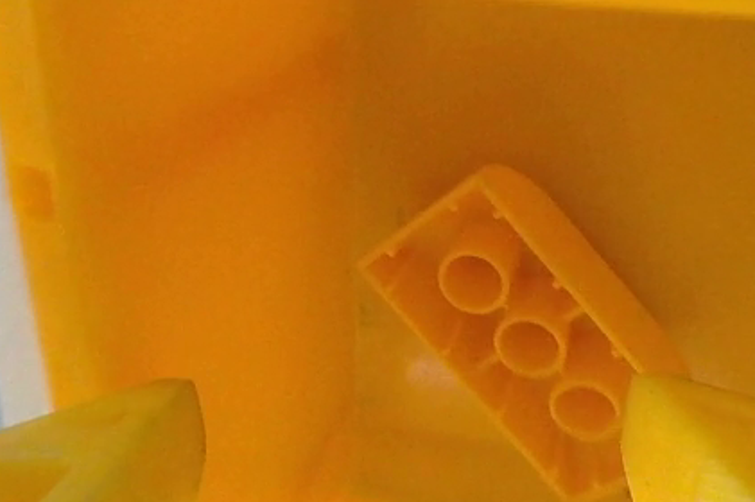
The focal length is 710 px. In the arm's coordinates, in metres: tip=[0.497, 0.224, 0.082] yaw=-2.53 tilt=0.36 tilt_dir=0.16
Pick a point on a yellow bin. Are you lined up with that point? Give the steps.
Yellow bin: pixel (250, 65)
Going straight down, the gripper lands at: (475, 283)
Error right in the image ≈ -0.034 m
Error up in the image ≈ 0.041 m
Image right, in the arm's axes = (cos(yaw), sin(yaw)) = (cos(-2.53), sin(-2.53)) = (-0.819, -0.574)
Image up, in the arm's axes = (-sin(yaw), cos(yaw)) = (0.574, -0.819)
Move = error right × image right + error up × image up = -0.034 × (-0.819, -0.574) + 0.041 × (0.574, -0.819) = (0.051, -0.014) m
New position = tip + move = (0.497, 0.224) + (0.051, -0.014) = (0.548, 0.210) m
Length of the move = √(0.051² + (-0.014)²) = 0.053 m
Lined up (within 0.02 m)? 0.053 ≥ 0.02, so no
